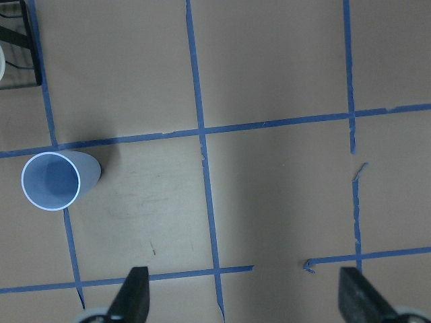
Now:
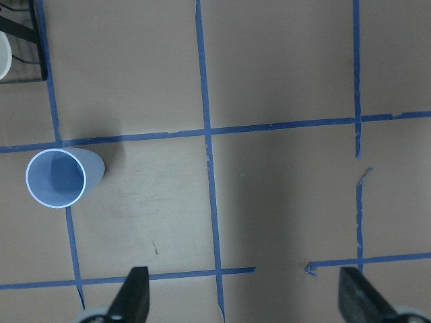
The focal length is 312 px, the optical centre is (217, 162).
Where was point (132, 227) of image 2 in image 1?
[129, 228]
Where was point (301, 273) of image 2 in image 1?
[299, 271]
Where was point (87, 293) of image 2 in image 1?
[87, 295]
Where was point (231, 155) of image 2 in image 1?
[226, 154]
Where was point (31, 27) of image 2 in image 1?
[25, 34]
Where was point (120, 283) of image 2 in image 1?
[120, 284]
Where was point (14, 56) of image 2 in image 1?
[8, 63]
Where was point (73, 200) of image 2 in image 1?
[69, 202]
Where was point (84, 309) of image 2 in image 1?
[84, 310]
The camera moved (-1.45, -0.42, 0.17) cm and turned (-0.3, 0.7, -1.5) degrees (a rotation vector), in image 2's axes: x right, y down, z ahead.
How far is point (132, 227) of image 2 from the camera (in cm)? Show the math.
Same point in image 1: (129, 228)
Lens distortion: small
Corrected for the turn = (129, 228) rotated by (0.3, -0.7, 1.5) degrees = (123, 224)
Parallax in x = 123 - 132 = -9 px, too small to triangulate
Depth: about 51.9 cm
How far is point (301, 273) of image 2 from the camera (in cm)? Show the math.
Same point in image 1: (299, 271)
Lens distortion: small
Corrected for the turn = (299, 271) rotated by (0.3, -0.7, 1.5) degrees = (292, 271)
Parallax in x = 292 - 301 = -9 px, too small to triangulate
Depth: about 52.9 cm
